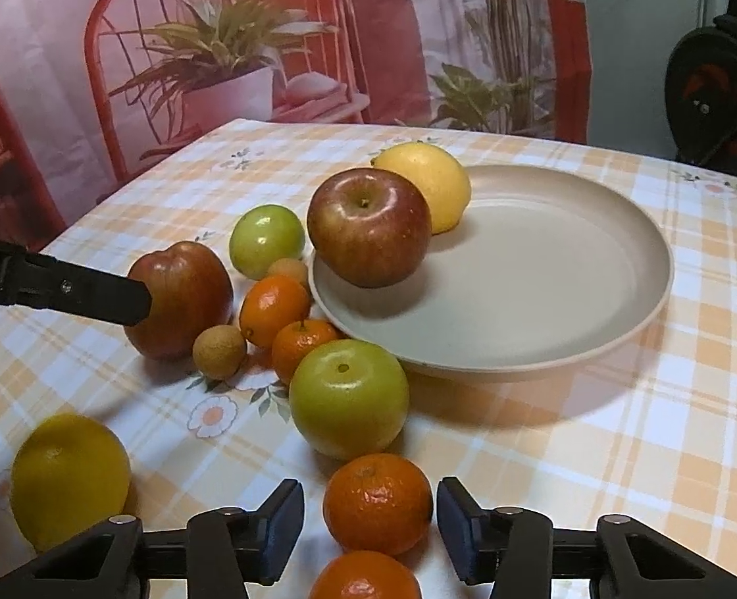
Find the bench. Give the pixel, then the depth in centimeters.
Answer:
[722, 408], 17.2 centimeters

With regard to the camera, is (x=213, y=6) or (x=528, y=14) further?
(x=528, y=14)

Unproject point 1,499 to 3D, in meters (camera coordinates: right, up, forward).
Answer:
(-0.215, -0.106, 0.208)

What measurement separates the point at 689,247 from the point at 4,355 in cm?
51.3

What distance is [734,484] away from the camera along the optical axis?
0.473ft

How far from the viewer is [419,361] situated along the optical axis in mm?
192

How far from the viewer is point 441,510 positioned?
12.1 cm

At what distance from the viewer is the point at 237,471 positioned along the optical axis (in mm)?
201

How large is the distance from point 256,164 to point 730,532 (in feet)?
1.624

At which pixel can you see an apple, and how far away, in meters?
(368, 228), 0.237 meters

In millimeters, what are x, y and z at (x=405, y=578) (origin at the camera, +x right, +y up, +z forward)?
(11, -77, 121)

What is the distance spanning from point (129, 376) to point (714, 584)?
0.957 ft

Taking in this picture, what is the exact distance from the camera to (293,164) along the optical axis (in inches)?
18.52

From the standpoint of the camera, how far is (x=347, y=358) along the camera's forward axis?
7.16 inches

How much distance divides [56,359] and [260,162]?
29.0 centimetres

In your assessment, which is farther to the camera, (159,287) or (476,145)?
(476,145)

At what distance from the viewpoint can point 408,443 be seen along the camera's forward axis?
196 mm

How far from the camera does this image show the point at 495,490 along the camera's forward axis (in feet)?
0.560

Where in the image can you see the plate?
[556,281]

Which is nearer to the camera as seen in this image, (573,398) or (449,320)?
(573,398)
